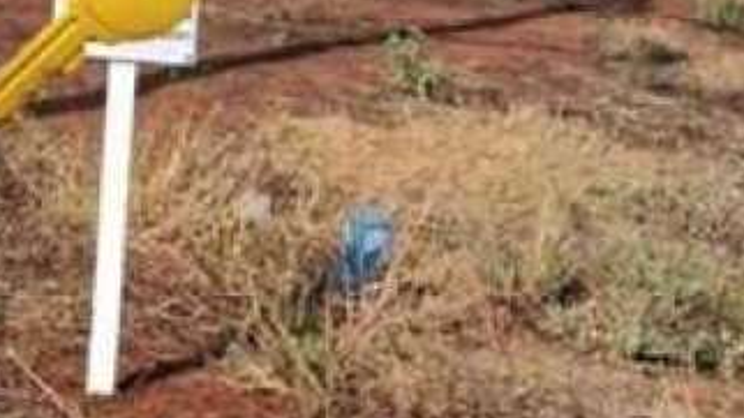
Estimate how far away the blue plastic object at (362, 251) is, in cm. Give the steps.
Endpoints: (375, 205), (353, 297)
Real size ≈ 23.2 cm
Apparent size = sqrt((375 - 353)^2 + (297 - 205)^2) = 95 px
Focal length ≈ 2130 px
Distance = focal length * real size / apparent size = 2130 * 23.2 / 95 = 520.2 cm
